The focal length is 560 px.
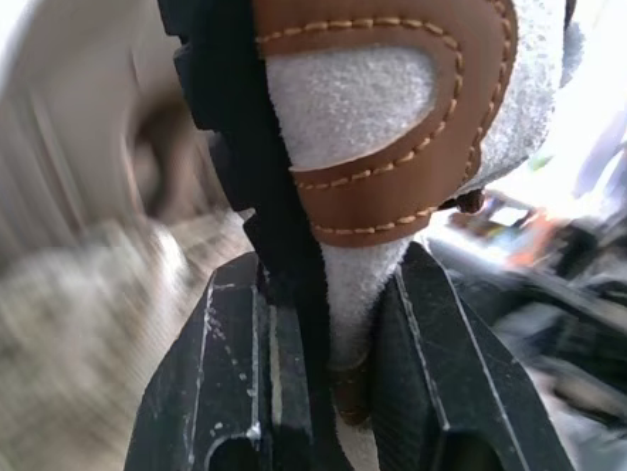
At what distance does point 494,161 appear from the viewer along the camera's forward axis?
0.072 metres

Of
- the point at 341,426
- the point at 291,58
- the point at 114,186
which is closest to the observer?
the point at 291,58

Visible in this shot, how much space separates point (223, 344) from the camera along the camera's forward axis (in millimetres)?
66

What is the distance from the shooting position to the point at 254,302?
71 millimetres

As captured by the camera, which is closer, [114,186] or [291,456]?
[291,456]

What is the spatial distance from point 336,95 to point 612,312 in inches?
7.19

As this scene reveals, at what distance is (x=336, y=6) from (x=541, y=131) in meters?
0.033

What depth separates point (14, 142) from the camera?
0.188 m

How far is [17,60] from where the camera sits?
0.189 metres

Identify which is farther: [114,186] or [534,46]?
[114,186]

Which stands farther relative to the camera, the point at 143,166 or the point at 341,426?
the point at 143,166

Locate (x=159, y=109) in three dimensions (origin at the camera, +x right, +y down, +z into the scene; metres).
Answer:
(-0.056, -0.046, 0.202)

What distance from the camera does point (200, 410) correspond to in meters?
0.060

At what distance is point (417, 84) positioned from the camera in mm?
62

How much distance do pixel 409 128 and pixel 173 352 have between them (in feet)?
0.125

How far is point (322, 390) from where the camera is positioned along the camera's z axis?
0.274 feet

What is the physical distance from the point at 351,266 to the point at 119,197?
0.145 meters

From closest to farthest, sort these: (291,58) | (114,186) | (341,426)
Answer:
(291,58) → (341,426) → (114,186)

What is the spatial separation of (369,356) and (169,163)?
17.1cm

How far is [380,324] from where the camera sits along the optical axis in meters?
0.075

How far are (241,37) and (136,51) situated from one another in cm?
14.5

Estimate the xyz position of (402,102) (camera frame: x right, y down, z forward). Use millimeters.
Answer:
(10, -14, 62)

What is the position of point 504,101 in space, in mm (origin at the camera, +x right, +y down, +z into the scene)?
(22, -16, 67)
